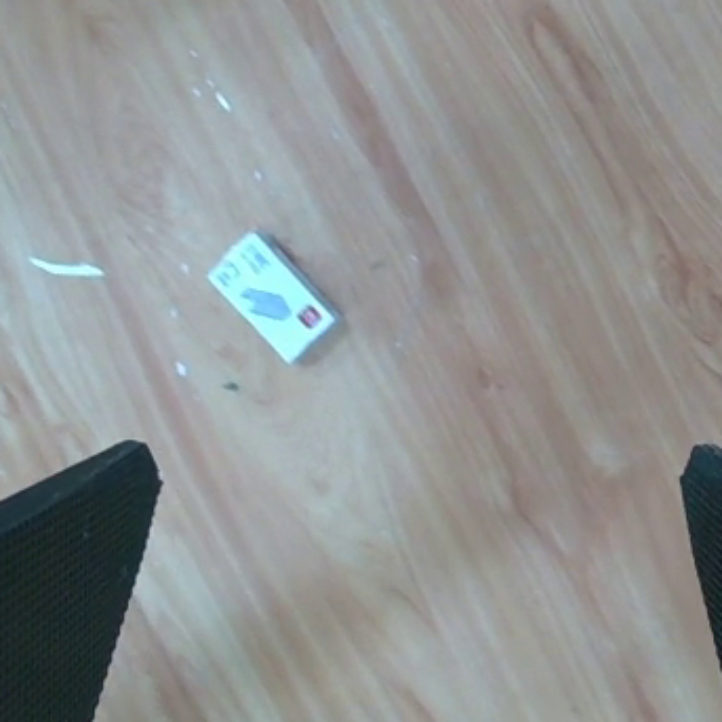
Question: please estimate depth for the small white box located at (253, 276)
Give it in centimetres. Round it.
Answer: Around 40 centimetres.

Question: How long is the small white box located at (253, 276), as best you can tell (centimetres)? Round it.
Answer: That's around 6 centimetres.

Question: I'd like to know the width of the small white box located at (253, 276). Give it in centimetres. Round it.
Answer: 3 centimetres, roughly.

